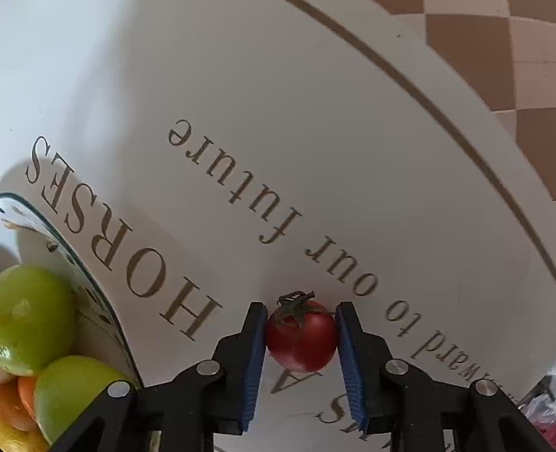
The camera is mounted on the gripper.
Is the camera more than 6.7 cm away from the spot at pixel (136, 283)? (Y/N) Y.
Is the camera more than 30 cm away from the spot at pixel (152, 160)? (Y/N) N.
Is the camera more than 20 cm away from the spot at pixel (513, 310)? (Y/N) N.
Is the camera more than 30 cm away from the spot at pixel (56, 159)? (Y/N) N.
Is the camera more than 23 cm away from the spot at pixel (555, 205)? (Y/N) N.
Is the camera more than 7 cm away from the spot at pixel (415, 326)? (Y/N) Y.
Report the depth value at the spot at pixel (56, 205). 13.1 cm.
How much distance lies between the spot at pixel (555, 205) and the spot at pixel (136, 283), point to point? 21.8 cm.
